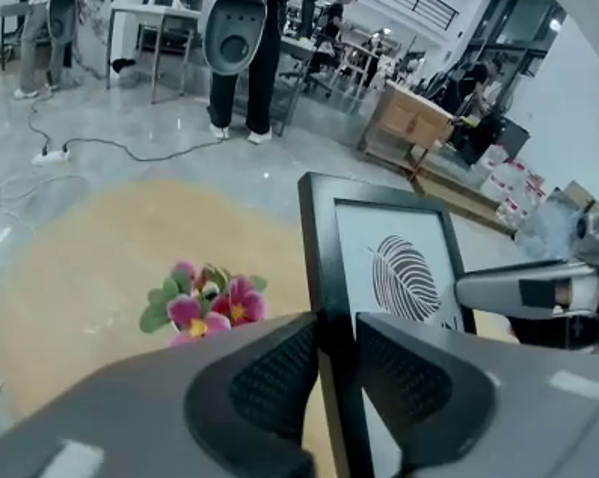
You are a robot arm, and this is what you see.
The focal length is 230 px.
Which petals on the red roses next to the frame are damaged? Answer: Those aren't red roses, they're pink flowers with yellow centers.
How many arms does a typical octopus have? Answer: Eight
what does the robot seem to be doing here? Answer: It seems to be gripping a picture frame to move or position it over the round tabletop.
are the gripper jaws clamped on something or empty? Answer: Clamped on the frame's edge
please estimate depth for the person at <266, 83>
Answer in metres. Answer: 1.41 m
